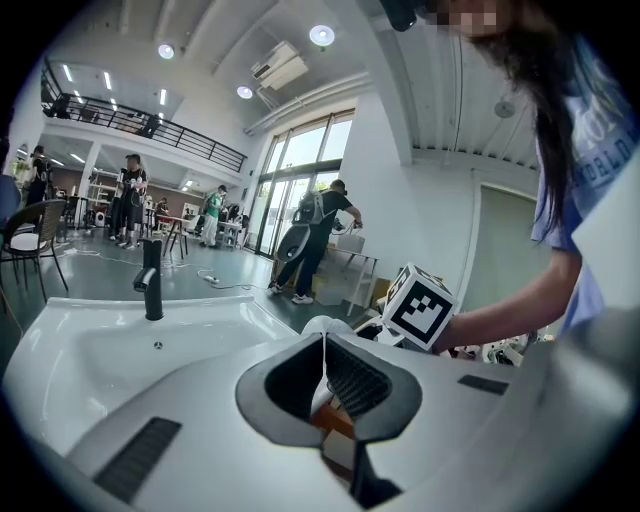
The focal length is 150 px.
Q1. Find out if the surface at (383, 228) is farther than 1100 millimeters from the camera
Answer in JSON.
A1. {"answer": true}

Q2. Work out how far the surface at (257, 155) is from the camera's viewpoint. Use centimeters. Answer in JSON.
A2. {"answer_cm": 444.4}

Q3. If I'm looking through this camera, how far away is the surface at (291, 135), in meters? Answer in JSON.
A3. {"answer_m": 4.085}

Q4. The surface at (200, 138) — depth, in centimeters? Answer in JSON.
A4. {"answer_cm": 342.9}

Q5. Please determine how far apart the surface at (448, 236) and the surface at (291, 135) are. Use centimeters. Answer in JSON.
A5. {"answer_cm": 518.7}

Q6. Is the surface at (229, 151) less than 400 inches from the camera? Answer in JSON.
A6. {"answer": true}

